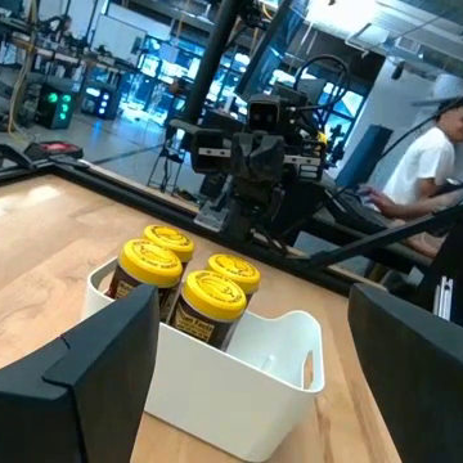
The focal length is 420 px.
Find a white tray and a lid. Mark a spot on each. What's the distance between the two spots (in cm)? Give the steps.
White tray: at (230, 396), depth ≈ 29.9 cm
Lid: at (214, 295), depth ≈ 29.7 cm
Difference across the image ≈ 7.4 cm
Depth difference = 29.9 − 29.7 = 0.2 cm
Total distance = √(difference across the image² + depth difference²) = √(7.4² + 0.2²) = 7.4 cm
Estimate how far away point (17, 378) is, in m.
0.061
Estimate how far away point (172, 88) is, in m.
4.646
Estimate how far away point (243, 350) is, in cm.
43.2
